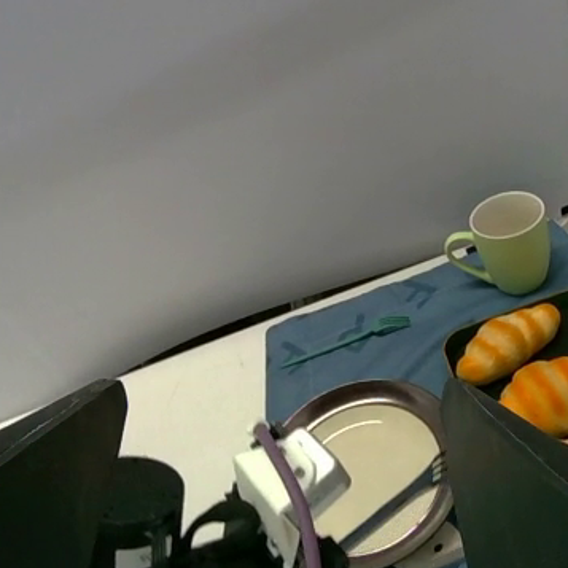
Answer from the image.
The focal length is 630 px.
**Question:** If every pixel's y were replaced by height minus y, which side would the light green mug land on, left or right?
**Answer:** right

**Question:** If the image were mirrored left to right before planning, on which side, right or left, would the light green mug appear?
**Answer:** left

